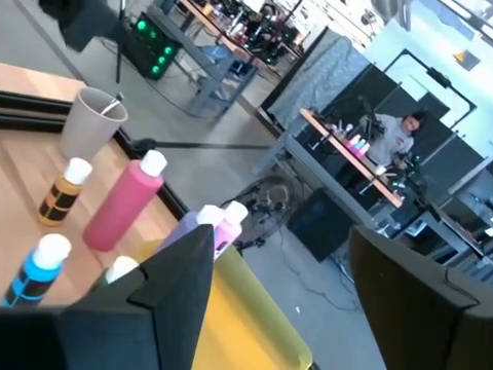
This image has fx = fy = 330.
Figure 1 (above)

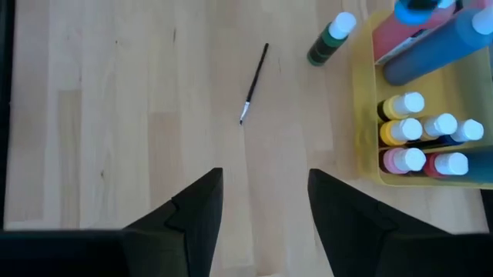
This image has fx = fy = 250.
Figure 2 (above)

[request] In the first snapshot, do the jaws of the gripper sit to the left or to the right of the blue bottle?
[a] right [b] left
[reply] a
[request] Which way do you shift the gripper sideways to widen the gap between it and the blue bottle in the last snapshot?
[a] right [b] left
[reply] b
